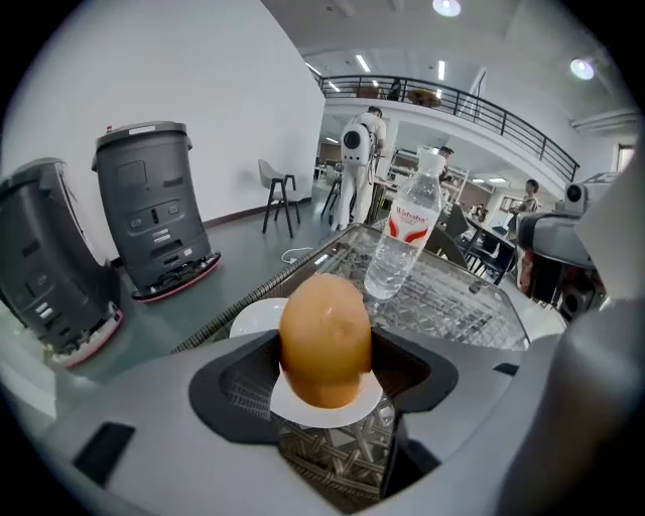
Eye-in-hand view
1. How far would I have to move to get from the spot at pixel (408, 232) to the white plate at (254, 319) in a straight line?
Approx. 22.0 cm.
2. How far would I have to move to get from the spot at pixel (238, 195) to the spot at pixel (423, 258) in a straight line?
Approx. 206.1 cm.
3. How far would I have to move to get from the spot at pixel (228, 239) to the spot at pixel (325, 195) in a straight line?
Approx. 281.7 cm.
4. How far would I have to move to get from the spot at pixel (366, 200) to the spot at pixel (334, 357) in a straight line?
Approx. 197.8 cm.
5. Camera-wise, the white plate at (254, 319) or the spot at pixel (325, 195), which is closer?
The white plate at (254, 319).
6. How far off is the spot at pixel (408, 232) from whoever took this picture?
Approx. 17.8 cm.
